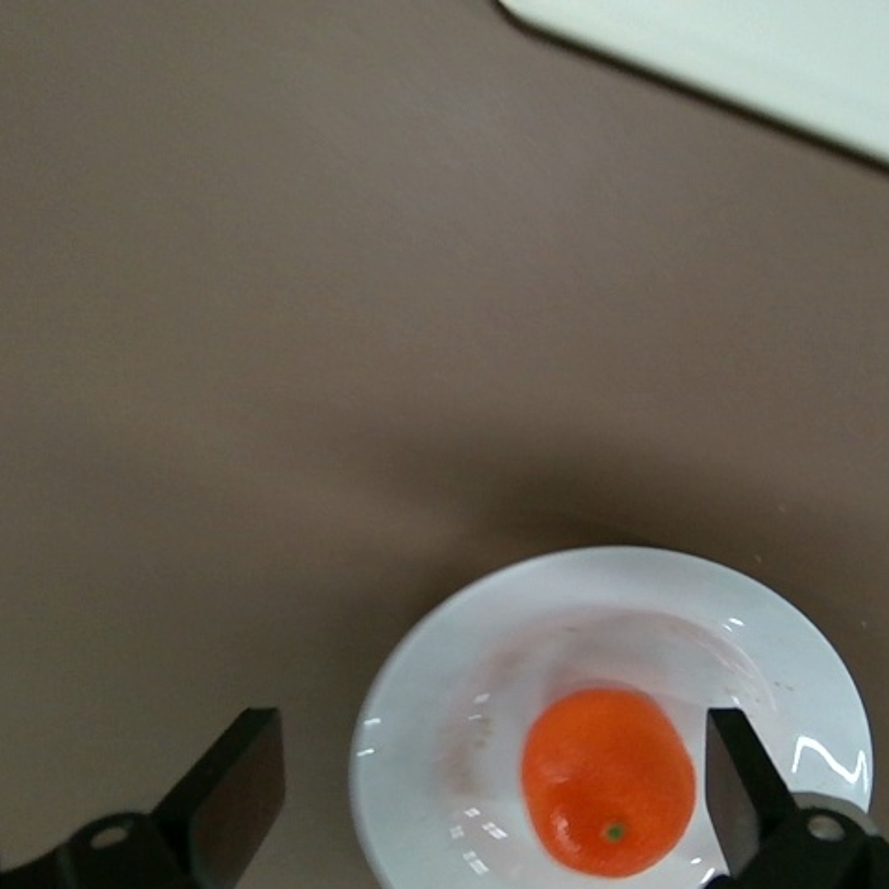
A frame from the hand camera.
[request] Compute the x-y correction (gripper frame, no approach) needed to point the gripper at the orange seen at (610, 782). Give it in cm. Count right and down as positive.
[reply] (3.7, 7.9)
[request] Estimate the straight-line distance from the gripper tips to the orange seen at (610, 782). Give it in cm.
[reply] 14.2
